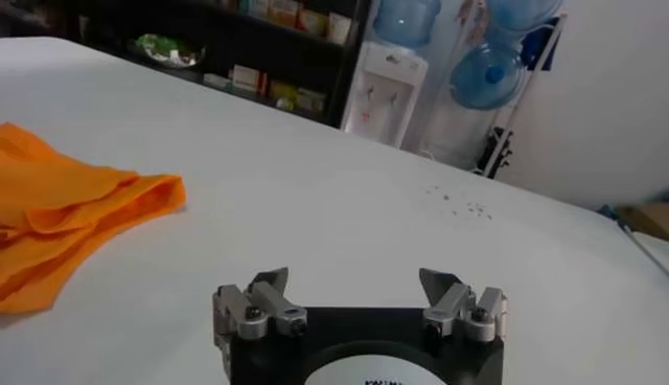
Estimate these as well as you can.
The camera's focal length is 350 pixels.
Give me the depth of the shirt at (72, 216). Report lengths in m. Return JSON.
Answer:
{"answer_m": 0.305}
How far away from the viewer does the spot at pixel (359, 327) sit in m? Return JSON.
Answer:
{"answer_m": 0.144}
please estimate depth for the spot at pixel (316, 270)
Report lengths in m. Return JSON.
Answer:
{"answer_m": 0.341}
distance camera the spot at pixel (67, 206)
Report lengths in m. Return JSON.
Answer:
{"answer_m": 0.312}
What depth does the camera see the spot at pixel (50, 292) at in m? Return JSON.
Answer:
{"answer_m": 0.249}
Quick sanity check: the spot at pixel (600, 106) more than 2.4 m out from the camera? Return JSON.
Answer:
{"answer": false}
